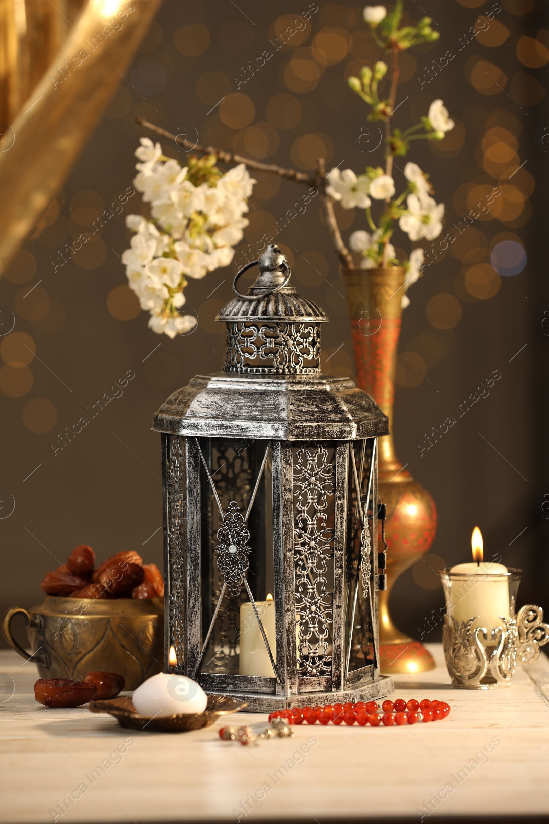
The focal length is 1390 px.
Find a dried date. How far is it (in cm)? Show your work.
Pixel: (63, 692)
Edges: (34, 691), (96, 693)
Size in pixels = √((96 − 34)² + (693 − 691)²) = 62 px
Real size ≈ 3.9 cm
Depth = focal length × real size / size in pixels = 1390 × 3.9 / 62 = 87.4 cm
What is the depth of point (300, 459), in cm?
87.0
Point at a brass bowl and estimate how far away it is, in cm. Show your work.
Pixel: (170, 722)
Edges: (91, 712), (246, 705)
Size in pixels = √((246 − 91)² + (712 − 705)²) = 155 px
Real size ≈ 9.3 cm
Depth = focal length × real size / size in pixels = 1390 × 9.3 / 155 = 83.4 cm
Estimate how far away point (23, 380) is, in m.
1.320
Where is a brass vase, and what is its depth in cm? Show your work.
Pixel: (394, 478)
Edges: (371, 270), (411, 669)
Size in pixels = √((411 − 371)² + (669 − 270)²) = 401 px
Real size ≈ 28.6 cm
Depth = focal length × real size / size in pixels = 1390 × 28.6 / 401 = 99.1 cm
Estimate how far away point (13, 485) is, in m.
1.321
